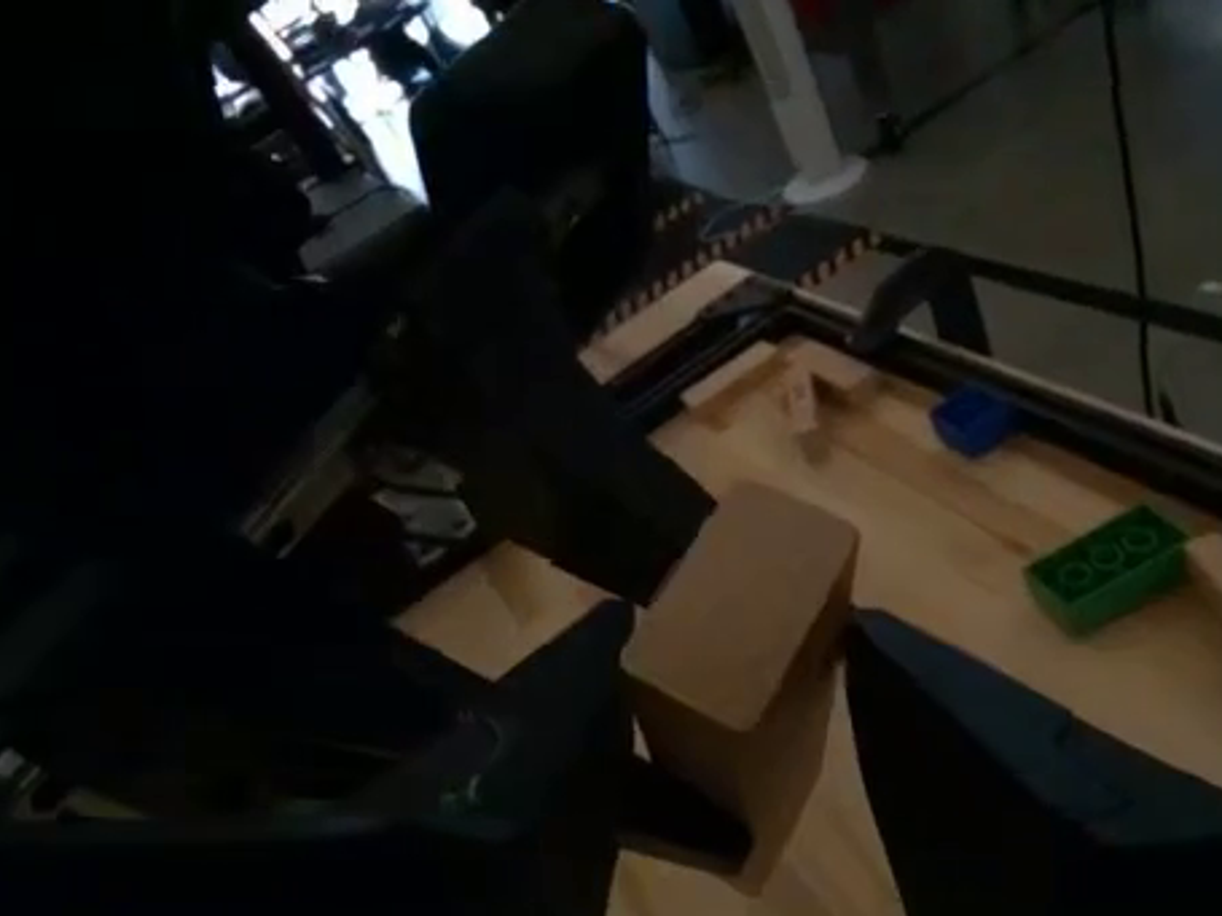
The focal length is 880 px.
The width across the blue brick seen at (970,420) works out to 4.0 cm.
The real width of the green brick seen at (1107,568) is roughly 4.0 cm.
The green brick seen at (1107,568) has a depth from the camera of 37.3 cm.
